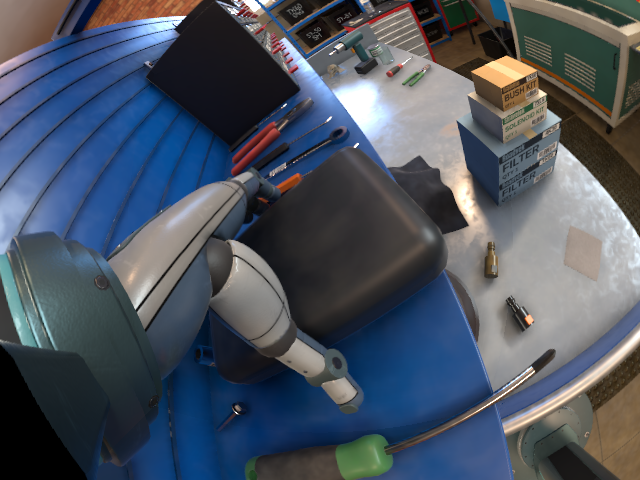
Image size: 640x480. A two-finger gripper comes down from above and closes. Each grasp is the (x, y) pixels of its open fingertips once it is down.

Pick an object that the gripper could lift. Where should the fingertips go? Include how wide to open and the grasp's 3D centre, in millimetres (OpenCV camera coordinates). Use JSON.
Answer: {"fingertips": [[479, 260], [502, 261]], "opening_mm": 49, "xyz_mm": [340, 42, 405]}

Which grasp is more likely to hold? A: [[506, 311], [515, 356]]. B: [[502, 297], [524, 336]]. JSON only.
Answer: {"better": "B", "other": "slips"}

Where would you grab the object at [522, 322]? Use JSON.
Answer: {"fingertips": [[507, 321], [526, 305]]}

